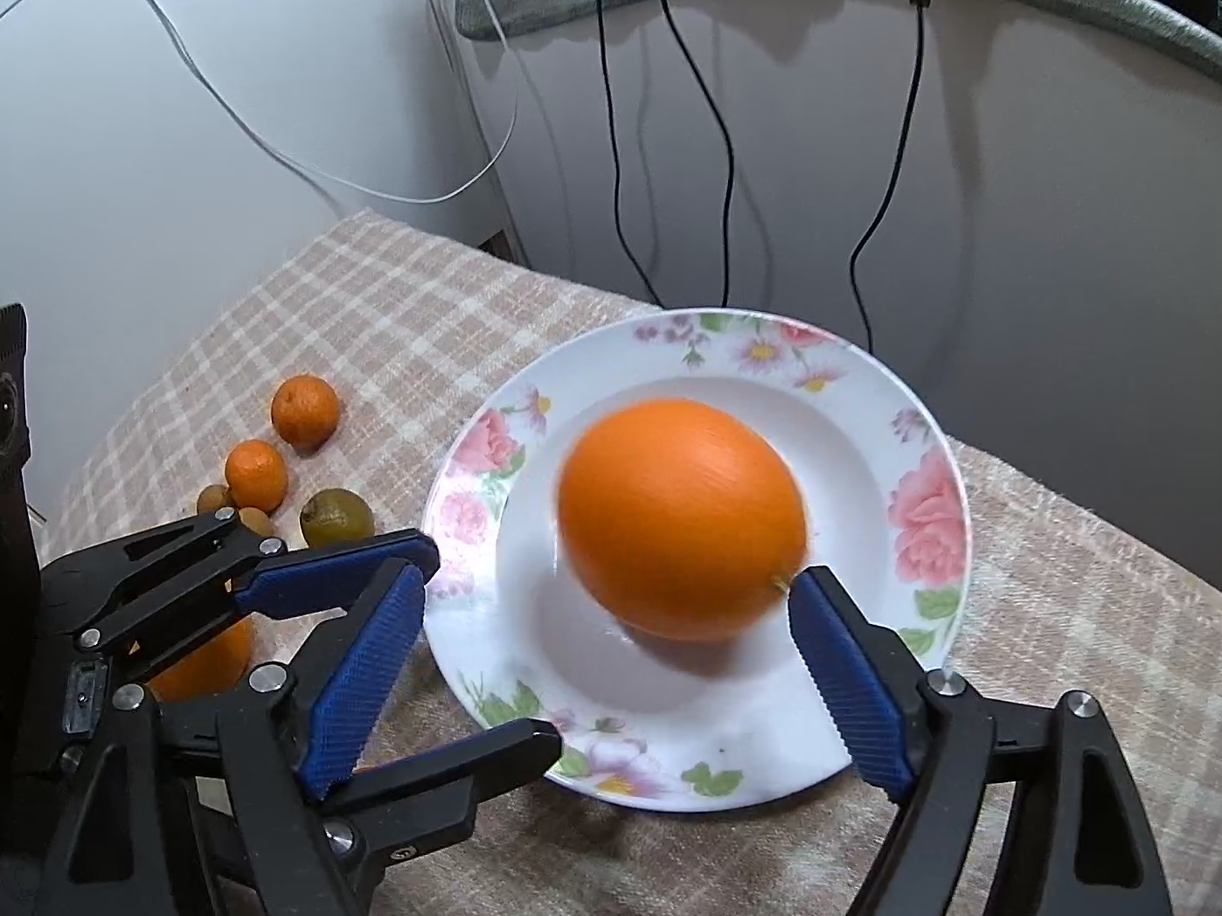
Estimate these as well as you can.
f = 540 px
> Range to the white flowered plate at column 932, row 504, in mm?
~146 millimeters.
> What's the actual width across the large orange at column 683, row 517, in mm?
~65 millimeters.
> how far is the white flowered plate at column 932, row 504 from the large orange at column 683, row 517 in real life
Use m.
~0.092 meters.
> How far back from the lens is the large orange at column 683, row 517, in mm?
~116 millimeters.
